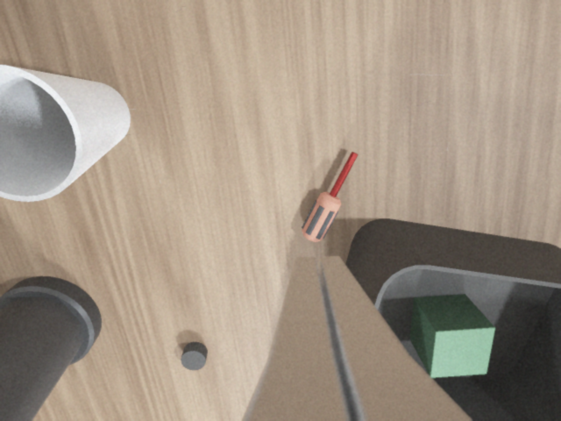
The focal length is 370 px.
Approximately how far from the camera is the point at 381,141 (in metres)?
0.299

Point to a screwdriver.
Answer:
[326,207]

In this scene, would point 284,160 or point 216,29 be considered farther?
point 284,160

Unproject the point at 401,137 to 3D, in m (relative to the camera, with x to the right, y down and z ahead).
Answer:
(0.098, -0.060, 0.299)

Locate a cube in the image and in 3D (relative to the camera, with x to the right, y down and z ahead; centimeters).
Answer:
[450,335], at (14.3, 10.5, 30.6)

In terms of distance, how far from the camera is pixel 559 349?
338 mm

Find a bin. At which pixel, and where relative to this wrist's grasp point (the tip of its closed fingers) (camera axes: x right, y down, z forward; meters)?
(507,304), offset (0.211, 0.072, 0.246)

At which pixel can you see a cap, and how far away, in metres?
[194,356], 0.354 metres

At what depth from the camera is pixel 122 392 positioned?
0.383 meters

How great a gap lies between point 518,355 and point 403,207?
21.7 centimetres

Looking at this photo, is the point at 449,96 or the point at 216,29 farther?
the point at 449,96

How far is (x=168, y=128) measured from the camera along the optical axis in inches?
11.38

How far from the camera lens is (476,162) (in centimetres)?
30.9

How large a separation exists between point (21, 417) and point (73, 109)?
210mm

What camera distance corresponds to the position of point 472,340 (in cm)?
30.9

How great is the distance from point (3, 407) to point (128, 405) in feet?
0.583

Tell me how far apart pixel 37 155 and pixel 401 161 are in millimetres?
267

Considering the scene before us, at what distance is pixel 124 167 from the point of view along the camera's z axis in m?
0.299

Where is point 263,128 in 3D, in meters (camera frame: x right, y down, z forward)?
(-0.014, -0.065, 0.292)

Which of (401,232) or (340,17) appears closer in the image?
(340,17)

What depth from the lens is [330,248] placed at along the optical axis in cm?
33.2

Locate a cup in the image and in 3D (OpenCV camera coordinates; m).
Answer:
(50,132), at (-0.162, -0.055, 0.258)
